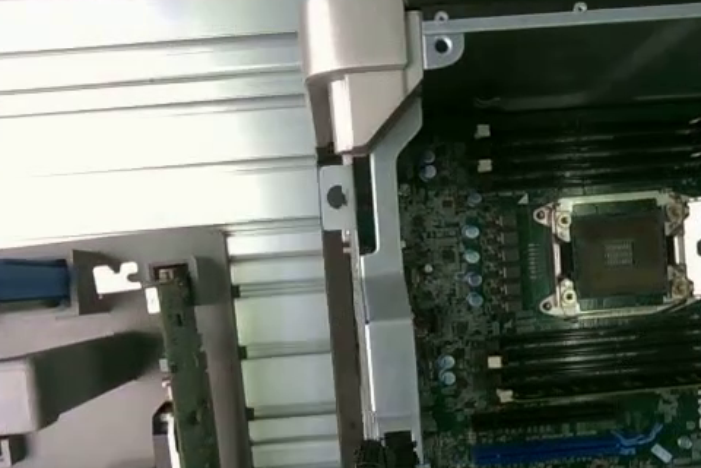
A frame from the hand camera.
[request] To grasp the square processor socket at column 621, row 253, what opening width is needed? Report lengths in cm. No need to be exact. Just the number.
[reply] 6
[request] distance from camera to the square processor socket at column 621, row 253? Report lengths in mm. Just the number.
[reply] 353
